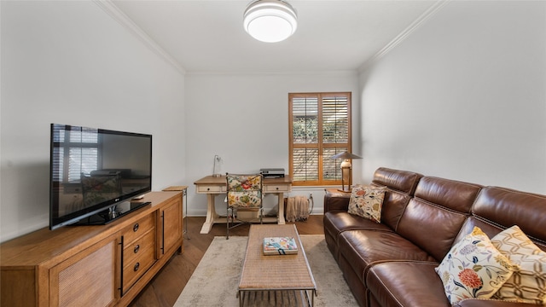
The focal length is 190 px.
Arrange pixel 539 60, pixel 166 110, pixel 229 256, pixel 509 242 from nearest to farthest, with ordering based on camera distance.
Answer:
pixel 509 242, pixel 539 60, pixel 229 256, pixel 166 110

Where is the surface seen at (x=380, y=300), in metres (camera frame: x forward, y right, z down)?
(1.19, 0.67, 0.91)

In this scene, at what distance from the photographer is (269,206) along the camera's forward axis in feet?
11.9

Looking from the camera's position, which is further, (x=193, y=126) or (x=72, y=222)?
(x=193, y=126)

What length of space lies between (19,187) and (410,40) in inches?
150

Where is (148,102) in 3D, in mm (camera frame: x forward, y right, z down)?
(2529, -1640, -666)

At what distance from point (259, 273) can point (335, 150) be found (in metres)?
2.87

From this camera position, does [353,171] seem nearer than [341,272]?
No

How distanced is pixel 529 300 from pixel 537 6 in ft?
5.75

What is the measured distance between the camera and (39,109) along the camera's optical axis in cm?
134

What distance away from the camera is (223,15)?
2051mm

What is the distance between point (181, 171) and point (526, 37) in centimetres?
415

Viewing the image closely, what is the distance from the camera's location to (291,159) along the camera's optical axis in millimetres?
3719

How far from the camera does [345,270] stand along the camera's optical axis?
1771mm

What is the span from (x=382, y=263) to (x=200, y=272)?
1722mm

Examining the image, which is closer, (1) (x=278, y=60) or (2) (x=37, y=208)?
(2) (x=37, y=208)

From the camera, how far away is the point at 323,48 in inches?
109

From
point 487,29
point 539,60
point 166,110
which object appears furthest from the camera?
point 166,110

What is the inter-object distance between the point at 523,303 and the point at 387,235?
0.93 metres

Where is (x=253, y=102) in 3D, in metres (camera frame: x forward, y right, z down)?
(3.63, -0.36, -0.96)

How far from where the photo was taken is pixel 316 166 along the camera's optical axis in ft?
12.3

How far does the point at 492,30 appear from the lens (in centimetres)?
149

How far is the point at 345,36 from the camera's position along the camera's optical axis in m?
2.49
